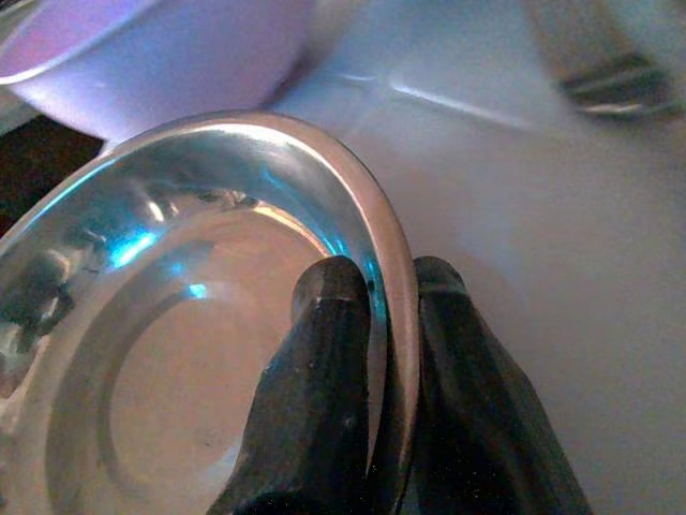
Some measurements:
> I wonder if the point at <565, 470> is further away from the camera than the point at <191, 493>.
Options: No | Yes
No
> Looking at this photo, what's the depth of the point at <445, 109>?
Options: 5.6 in | 3.4 in
5.6 in
> The point at <131, 306> closer than 9.2 in to the lens?
Options: No | Yes
Yes
